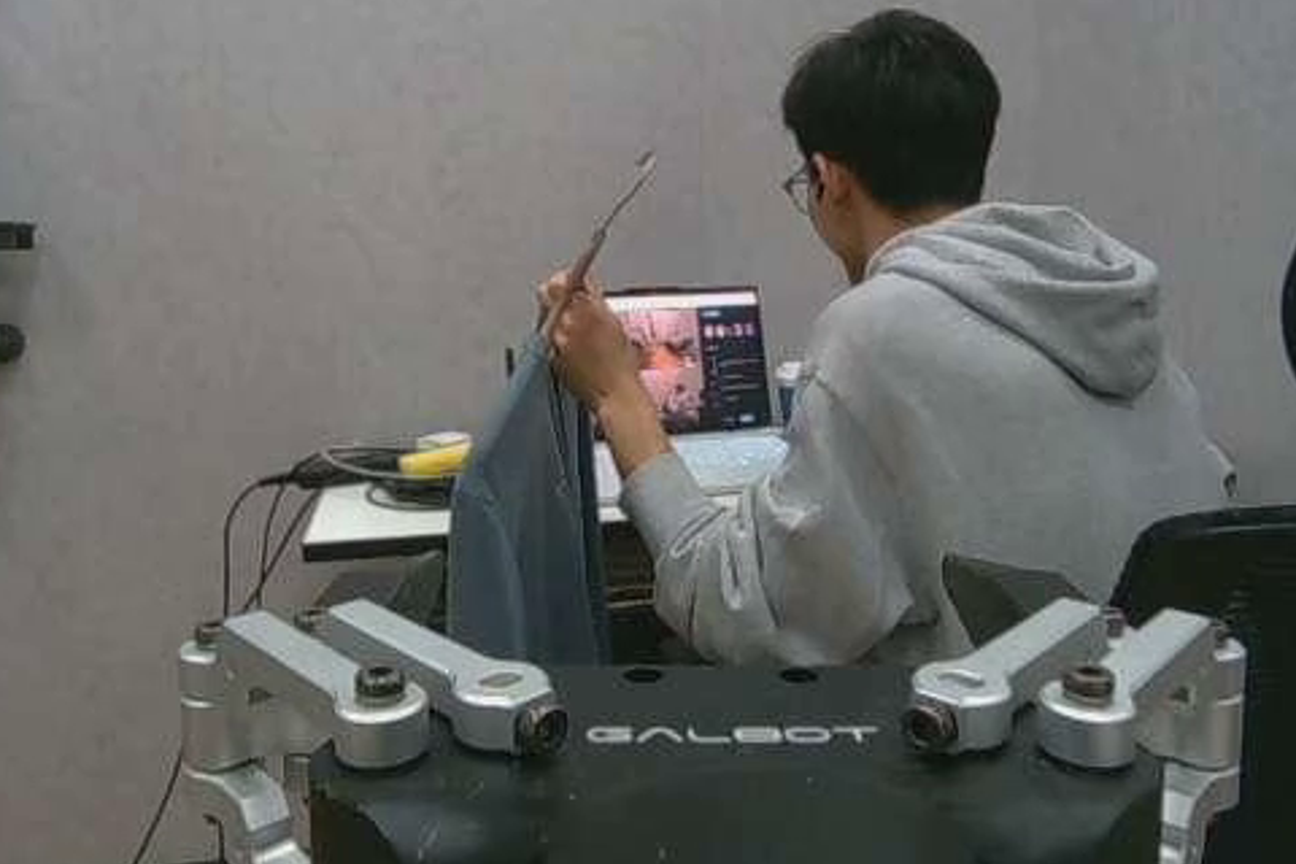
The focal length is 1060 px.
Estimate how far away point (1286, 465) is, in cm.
138.1
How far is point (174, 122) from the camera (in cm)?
164.3
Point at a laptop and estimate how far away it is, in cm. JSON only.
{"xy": [695, 336], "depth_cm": 165.2}
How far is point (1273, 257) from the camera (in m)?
1.37
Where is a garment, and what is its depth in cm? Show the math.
Position in the image: (994, 406)
Edge pixels: (652, 552), (1165, 350)
Size in pixels = √((1165 - 652)² + (552 - 350)²) = 551 px
Physical size ≈ 45.4 cm
Depth = focal length · physical size / size in pixels = 1060 · 45.4 / 551 = 87.3 cm
